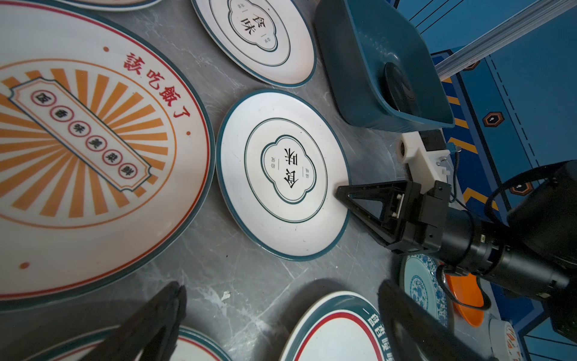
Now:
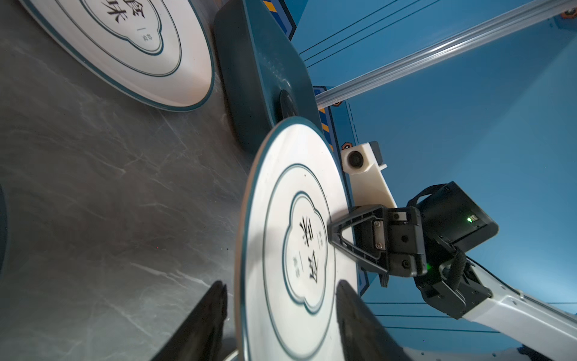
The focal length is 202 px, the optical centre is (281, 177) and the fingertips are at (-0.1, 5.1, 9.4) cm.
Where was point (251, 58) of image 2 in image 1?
[352, 38]
